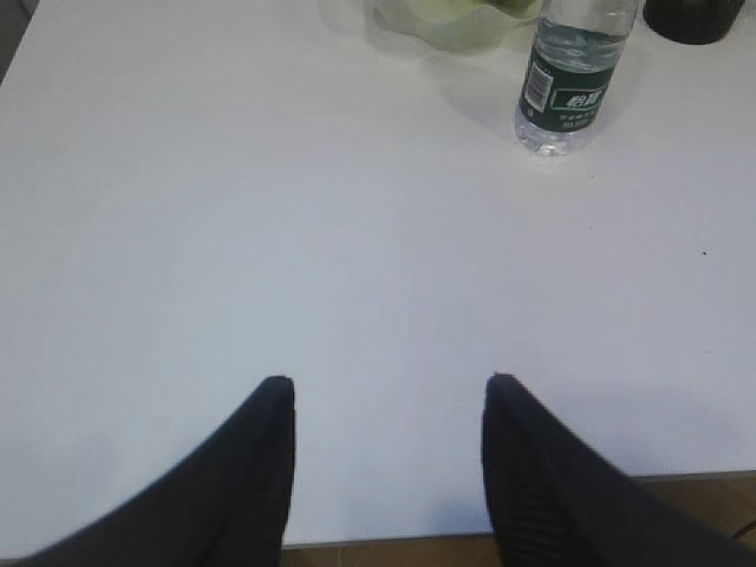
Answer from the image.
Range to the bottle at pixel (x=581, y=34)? 37.4 centimetres.
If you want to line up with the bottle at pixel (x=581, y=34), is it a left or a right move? Right.
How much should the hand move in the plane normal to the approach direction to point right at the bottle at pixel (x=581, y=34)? Right 12.6 centimetres, up 7.5 centimetres.
